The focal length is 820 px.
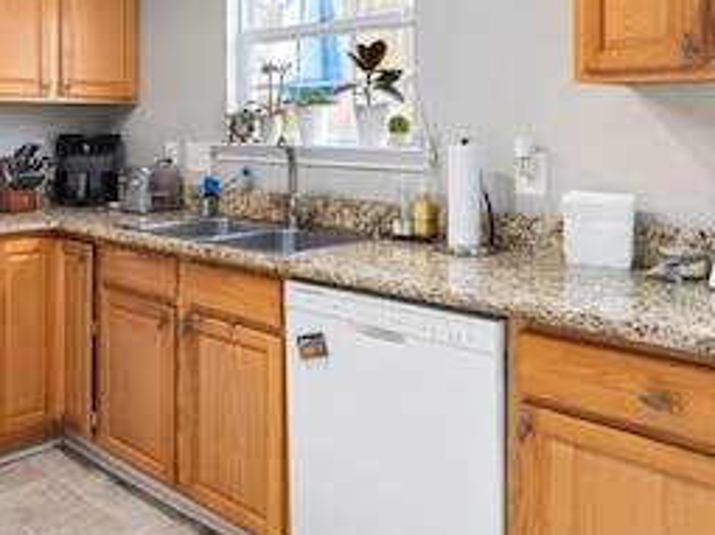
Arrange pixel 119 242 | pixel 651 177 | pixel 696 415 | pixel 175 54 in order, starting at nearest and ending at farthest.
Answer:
1. pixel 696 415
2. pixel 651 177
3. pixel 119 242
4. pixel 175 54

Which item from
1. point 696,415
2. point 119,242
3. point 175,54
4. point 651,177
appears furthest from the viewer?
point 175,54

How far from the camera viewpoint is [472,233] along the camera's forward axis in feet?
7.74

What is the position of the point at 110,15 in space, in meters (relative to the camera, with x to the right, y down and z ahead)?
(-1.10, -1.12, 3.44)

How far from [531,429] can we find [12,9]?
98.9 inches

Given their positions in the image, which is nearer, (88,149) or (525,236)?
(525,236)

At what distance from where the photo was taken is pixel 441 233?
8.56 feet

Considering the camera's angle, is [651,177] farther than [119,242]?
No

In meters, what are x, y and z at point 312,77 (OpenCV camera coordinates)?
(-0.18, -0.72, 3.05)

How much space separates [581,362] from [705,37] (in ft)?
2.41

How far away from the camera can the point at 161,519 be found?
276 cm

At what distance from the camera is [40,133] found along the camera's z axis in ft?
11.6

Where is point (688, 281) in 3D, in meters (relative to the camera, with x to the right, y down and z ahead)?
(0.73, 0.01, 2.05)

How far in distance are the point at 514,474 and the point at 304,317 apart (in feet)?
2.07

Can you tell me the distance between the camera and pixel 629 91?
87.3 inches

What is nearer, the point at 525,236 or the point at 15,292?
the point at 525,236

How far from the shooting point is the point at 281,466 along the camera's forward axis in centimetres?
240

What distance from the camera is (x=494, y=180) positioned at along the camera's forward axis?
2.52 meters

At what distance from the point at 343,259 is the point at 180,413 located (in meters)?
0.81

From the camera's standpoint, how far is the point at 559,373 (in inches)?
71.1

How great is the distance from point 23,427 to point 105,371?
0.44 m

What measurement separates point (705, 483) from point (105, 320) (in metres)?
1.97

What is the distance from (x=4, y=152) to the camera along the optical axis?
11.2ft
